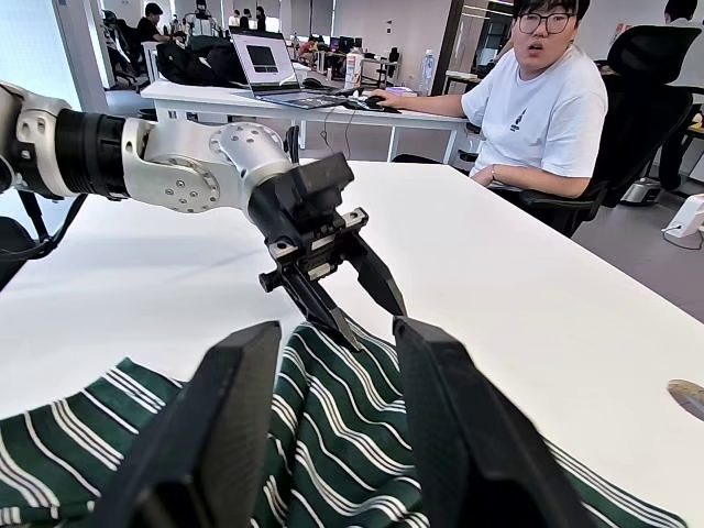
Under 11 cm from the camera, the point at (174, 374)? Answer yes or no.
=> no
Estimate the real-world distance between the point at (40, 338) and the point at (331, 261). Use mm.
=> 240 mm
